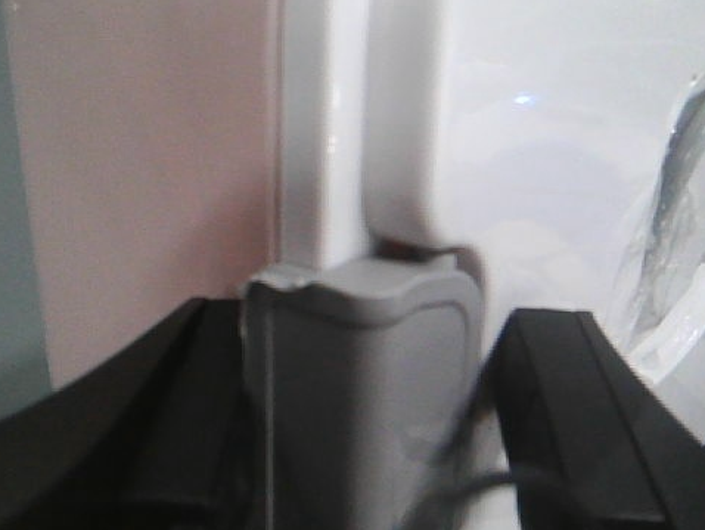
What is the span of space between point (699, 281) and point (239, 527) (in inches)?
8.16

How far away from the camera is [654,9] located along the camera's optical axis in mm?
134

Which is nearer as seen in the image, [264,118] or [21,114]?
[264,118]

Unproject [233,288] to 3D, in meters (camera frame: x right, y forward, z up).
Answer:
(-0.018, 0.109, -0.003)

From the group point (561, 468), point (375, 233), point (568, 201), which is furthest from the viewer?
point (568, 201)

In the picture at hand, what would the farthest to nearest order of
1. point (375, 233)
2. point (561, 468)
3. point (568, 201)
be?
1. point (568, 201)
2. point (375, 233)
3. point (561, 468)

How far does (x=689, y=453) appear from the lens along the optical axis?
0.257 feet

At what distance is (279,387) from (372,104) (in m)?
0.038

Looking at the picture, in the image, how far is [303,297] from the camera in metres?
0.088

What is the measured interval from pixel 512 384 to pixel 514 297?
18 millimetres

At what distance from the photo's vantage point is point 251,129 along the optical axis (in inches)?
3.71

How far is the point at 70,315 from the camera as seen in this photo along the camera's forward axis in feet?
0.454

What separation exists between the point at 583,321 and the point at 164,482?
0.063 m

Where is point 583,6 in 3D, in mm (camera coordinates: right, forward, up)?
(37, 113, 41)

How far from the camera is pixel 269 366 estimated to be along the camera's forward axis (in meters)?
0.094

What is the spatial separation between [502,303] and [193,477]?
0.187 ft

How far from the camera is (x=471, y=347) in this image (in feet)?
0.350

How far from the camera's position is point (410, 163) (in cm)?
9.3

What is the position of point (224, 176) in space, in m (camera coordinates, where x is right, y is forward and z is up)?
(-0.018, 0.101, 0.012)

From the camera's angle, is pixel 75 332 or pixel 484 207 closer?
pixel 484 207

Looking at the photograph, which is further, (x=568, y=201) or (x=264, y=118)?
(x=568, y=201)

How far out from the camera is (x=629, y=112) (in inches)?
5.53

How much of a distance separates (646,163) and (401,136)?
3.63 inches
